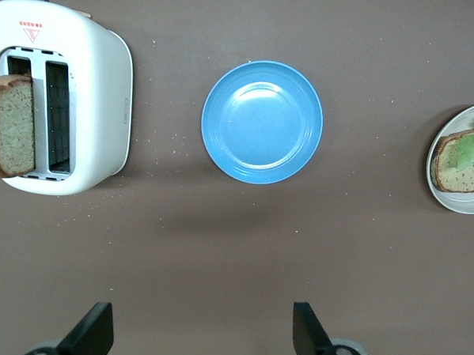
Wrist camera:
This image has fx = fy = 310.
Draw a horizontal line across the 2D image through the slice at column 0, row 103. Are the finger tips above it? No
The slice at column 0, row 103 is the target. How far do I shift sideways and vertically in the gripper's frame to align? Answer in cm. Left 21.2cm and up 14.0cm
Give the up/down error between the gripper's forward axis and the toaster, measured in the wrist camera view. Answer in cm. Up 19.5cm
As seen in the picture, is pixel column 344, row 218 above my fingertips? Yes
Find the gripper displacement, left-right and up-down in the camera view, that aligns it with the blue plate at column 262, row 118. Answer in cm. Right 7.5cm and up 15.7cm
